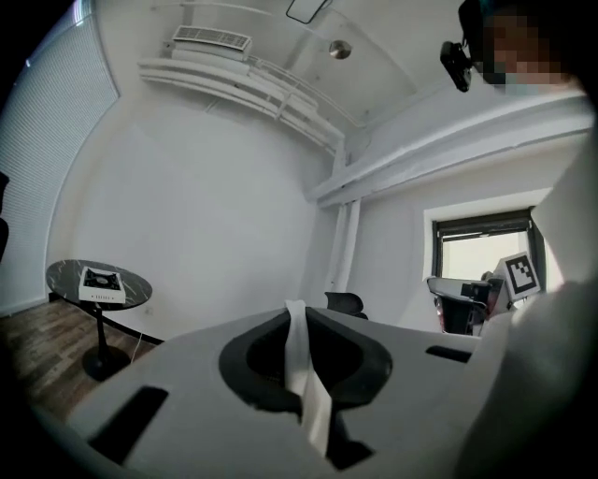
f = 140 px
the spot at [222, 214] depth (from camera) (meters):
1.3
the spot at [298, 184] depth (from camera) (meters):
1.7
the spot at [271, 284] depth (from camera) (meters):
1.5
the spot at [270, 157] depth (from camera) (meters):
1.6
the spot at [367, 189] depth (from camera) (meters):
1.2
the spot at [220, 245] depth (from camera) (meters):
1.3
lens-to-spot at [351, 275] distance (meters):
1.5
range the spot at [271, 284] to the spot at [222, 214] (meters):
0.9
